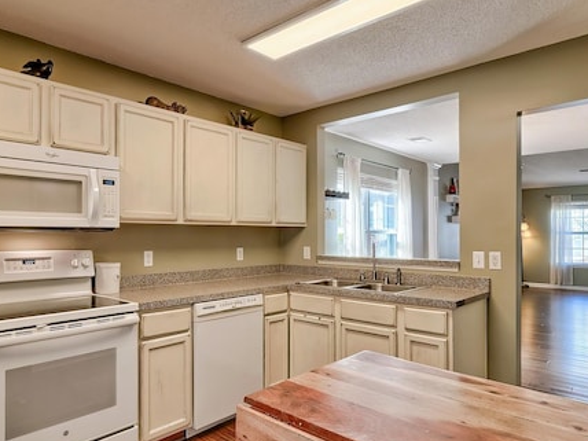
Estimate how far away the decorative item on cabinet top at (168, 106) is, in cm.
318.3
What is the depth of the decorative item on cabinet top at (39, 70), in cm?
249.4
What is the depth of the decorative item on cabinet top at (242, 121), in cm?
375.8
